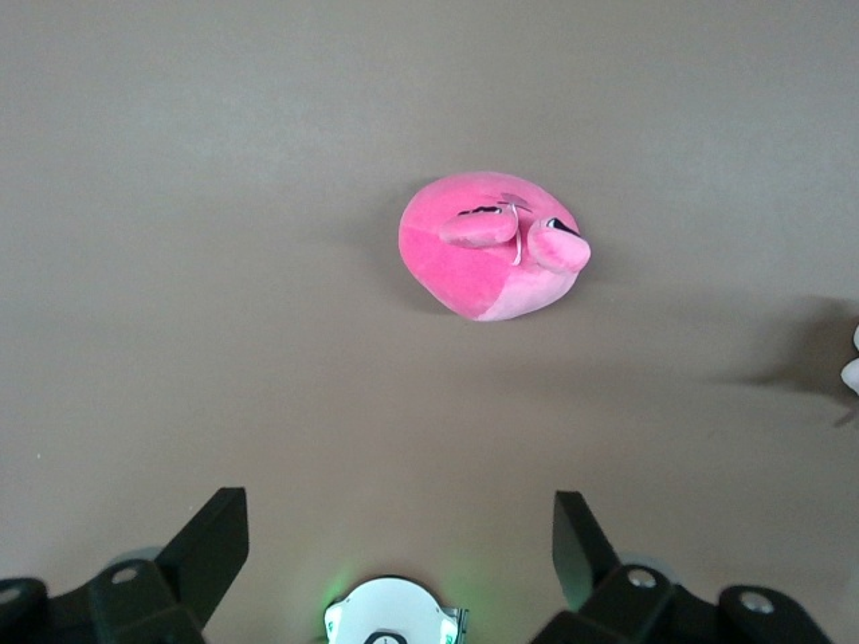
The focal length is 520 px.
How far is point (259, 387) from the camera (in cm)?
65.2
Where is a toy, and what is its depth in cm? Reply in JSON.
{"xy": [490, 242], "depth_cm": 42.4}
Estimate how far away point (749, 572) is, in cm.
67.9
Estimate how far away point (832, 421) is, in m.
0.629
